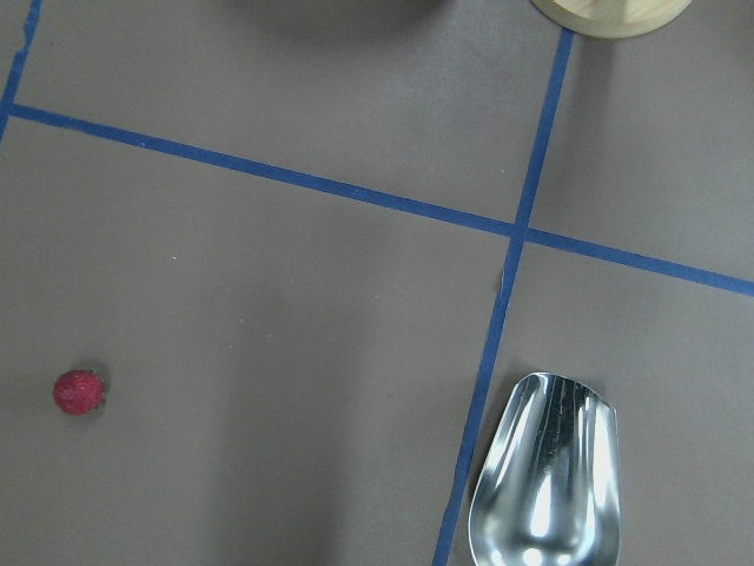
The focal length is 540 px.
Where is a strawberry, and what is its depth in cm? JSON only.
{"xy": [79, 392], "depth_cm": 37.2}
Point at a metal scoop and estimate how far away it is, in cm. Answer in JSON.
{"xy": [548, 471], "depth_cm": 36.9}
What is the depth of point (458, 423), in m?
0.392
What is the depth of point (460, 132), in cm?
40.6
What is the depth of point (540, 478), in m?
0.368
